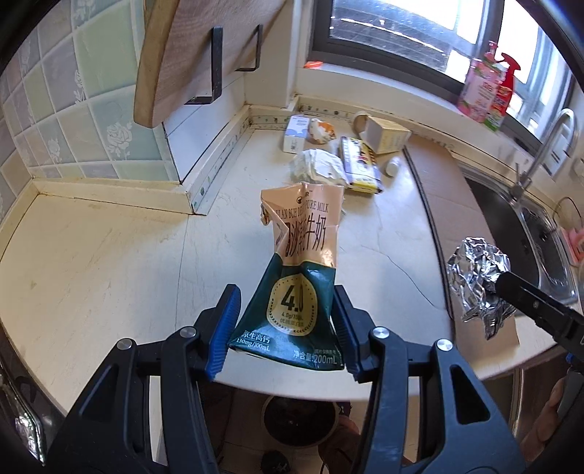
Tell me the distance from the camera to the surface at (x=158, y=197). Roughly 26.3 centimeters.
Note to self: check how much farther the small blue-and-white carton at (x=295, y=135) is from the camera than the spot at (x=299, y=277). I'd say 25.1 centimeters.
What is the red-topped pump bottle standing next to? The window
Can you tell if the surface at (x=410, y=224) is closer to the camera than the surface at (x=344, y=71)? yes
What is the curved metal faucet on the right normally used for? Running water into the sink
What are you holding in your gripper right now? I'm holding a green and brown package with a number 4 on it.
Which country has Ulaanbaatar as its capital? Ulaanbaatar is the capital of Mongolia.
Please compare the counter at (x=110, y=255) and the surface at (x=100, y=196) and say which is nearer to the camera. The counter at (x=110, y=255), by the look of it.
